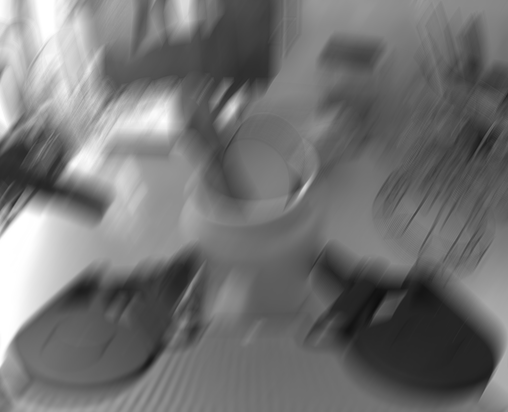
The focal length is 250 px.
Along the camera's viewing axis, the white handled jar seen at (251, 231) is 10.4 centimeters out.
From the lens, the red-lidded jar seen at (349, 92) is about 32.2 centimeters away.
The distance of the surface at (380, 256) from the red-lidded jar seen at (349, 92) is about 23.6 centimeters.
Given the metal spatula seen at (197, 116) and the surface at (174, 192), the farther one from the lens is the surface at (174, 192).
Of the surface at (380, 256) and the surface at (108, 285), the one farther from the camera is the surface at (380, 256).
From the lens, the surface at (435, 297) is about 6.7 centimeters away.
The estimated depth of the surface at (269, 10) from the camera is 30.3 centimeters.
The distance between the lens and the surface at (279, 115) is 35.7 centimeters.
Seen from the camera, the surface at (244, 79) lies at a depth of 37.2 centimeters.
